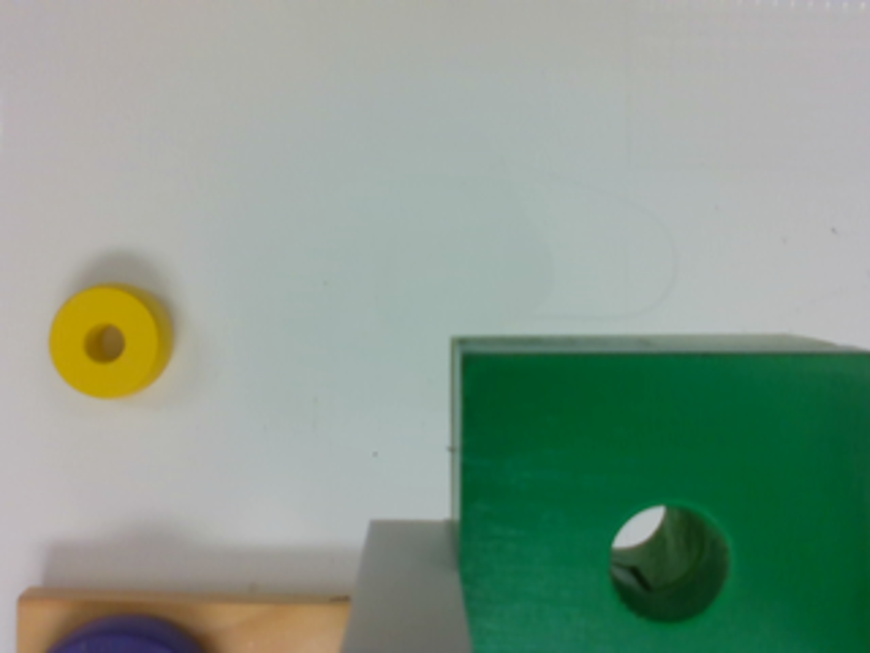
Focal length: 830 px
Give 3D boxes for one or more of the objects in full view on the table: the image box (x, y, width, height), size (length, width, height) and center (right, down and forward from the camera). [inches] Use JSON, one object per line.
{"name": "yellow ring", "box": [49, 286, 122, 111], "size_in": [1.8, 1.7, 0.7], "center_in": [-5.3, 0.2, 13.7]}

